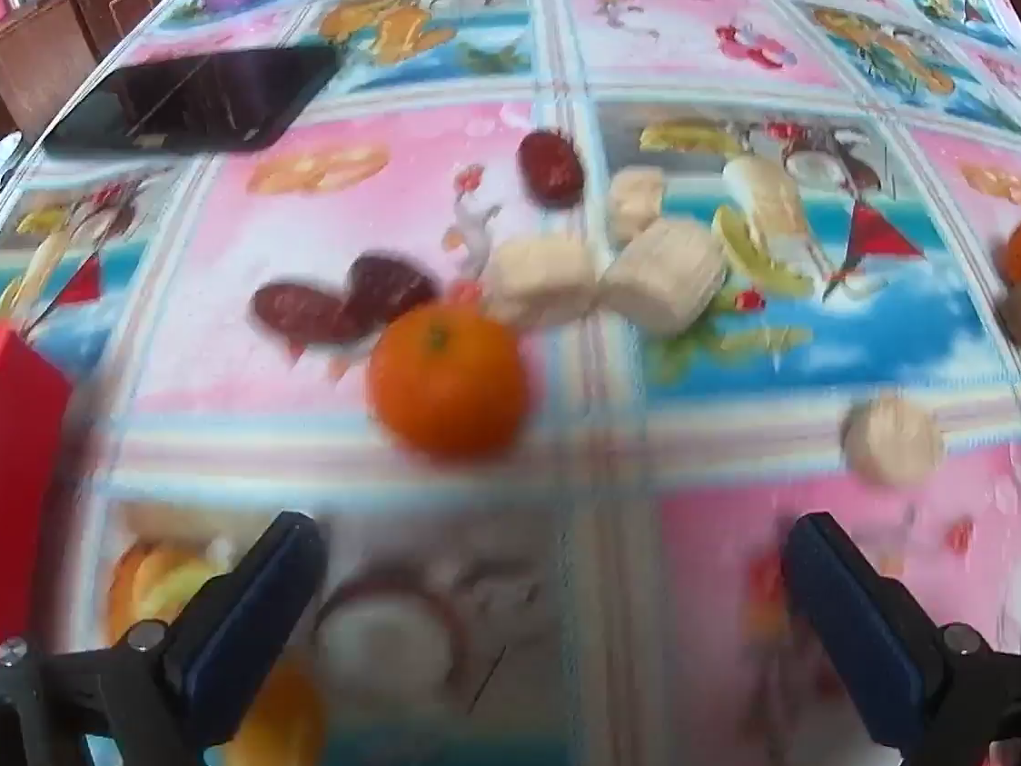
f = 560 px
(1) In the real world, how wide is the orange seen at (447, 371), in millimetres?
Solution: 33 millimetres.
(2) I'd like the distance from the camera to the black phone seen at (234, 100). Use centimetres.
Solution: 19.4 centimetres.
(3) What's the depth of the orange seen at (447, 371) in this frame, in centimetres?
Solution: 10.5 centimetres.
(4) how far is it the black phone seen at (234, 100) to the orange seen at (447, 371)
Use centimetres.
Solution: 18.5 centimetres.
